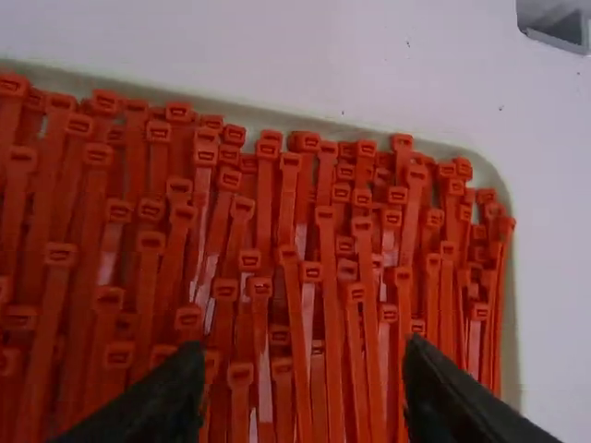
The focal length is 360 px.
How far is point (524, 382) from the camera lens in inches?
7.59

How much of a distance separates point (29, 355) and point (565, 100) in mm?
319

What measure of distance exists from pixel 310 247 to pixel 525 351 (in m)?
0.141

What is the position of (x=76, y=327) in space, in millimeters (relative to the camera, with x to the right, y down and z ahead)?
(-75, 34, 118)

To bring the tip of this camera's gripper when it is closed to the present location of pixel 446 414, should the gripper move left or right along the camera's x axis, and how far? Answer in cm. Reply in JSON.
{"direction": "right", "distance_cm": 2.7}

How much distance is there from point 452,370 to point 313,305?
7.9 cm

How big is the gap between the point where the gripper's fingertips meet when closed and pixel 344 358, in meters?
0.058

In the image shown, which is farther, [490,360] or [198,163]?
[490,360]

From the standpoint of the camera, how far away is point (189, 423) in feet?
0.270

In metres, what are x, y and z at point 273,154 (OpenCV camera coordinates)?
(-0.012, -0.029, 0.148)

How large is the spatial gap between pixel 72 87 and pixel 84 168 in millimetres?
32

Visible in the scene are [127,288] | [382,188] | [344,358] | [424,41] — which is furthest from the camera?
[424,41]

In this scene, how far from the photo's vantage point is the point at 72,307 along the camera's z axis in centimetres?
11.9

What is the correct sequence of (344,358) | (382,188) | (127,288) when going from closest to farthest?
(127,288), (344,358), (382,188)

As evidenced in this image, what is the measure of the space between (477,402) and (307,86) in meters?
0.151

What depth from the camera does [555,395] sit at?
0.654 feet

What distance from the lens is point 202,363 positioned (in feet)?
0.303

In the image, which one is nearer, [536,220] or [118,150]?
[118,150]

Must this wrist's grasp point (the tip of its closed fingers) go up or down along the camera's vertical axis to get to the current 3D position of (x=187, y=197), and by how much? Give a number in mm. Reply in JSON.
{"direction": "up", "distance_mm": 45}

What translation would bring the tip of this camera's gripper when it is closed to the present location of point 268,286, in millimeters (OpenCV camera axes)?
(-14, -11, 42)

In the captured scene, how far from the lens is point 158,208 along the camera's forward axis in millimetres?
131

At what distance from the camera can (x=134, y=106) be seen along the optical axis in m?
0.135

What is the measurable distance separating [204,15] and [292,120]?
62 millimetres

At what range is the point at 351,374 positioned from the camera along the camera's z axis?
145mm

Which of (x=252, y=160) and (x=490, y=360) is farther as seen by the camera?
(x=490, y=360)

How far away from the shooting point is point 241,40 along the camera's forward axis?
16.4cm

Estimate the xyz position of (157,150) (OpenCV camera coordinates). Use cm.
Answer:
(-5.5, -2.8, 13.6)
